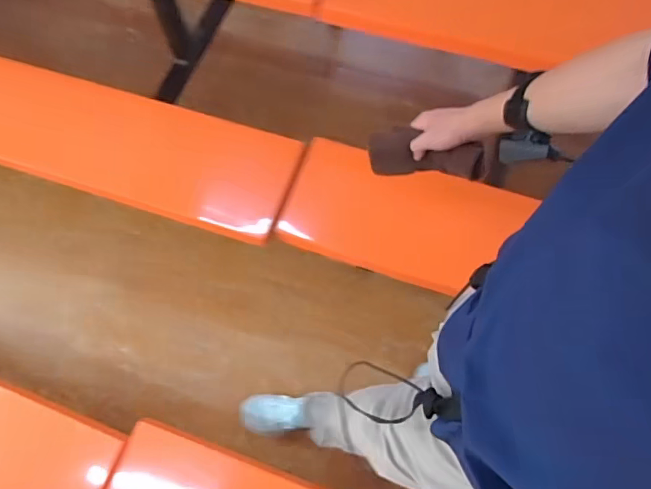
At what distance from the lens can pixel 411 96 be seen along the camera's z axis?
6.102ft

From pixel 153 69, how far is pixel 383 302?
59.63 inches

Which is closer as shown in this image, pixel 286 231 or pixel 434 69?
pixel 286 231

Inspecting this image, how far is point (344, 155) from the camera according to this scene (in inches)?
48.29

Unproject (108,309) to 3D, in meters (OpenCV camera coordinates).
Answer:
(-0.736, 0.221, 1.559)

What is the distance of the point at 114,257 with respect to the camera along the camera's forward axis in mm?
1634

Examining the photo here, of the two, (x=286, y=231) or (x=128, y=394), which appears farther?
(x=128, y=394)

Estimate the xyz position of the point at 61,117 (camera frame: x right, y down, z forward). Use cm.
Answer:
(-67.3, -32.5, 117.7)

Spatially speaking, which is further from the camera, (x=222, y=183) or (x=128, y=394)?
(x=128, y=394)

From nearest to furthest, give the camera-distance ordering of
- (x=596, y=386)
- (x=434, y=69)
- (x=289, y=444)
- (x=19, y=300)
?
(x=596, y=386)
(x=289, y=444)
(x=19, y=300)
(x=434, y=69)

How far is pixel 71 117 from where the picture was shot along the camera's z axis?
3.863ft

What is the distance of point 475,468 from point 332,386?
102.9 cm

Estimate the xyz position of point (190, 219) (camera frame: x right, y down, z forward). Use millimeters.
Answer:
(-353, -66, 1203)

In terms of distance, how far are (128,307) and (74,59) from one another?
1.38 m

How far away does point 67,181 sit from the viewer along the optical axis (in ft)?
3.99

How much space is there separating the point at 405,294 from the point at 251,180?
2.255 ft

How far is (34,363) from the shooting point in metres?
1.45

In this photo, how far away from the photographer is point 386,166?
78.7 centimetres

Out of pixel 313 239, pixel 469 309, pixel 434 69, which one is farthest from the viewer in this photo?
pixel 434 69

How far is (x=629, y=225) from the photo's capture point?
0.31 meters

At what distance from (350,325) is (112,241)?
903mm

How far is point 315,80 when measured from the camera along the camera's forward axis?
1.90m

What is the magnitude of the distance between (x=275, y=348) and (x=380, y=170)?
864 millimetres
